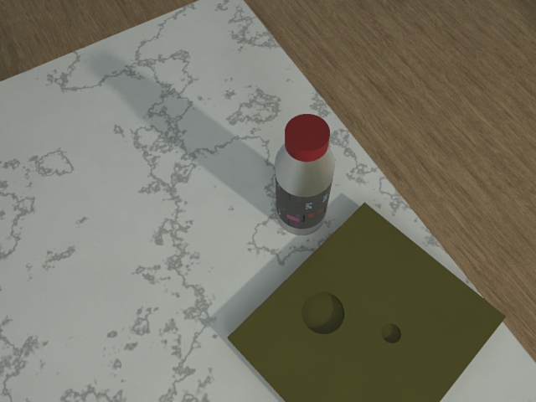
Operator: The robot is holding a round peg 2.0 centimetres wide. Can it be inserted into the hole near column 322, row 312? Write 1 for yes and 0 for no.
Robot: 1
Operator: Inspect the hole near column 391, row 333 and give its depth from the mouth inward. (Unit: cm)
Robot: 0.4
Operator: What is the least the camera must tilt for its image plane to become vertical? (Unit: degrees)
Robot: 63
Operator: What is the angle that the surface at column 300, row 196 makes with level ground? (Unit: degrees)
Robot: 90
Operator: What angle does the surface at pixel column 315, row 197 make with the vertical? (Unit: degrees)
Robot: 0
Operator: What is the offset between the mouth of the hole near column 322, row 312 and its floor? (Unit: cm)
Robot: 0.5
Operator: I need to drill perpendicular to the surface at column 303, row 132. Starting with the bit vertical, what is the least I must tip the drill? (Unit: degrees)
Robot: 0
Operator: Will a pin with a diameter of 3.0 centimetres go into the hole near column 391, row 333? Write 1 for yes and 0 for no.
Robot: 0
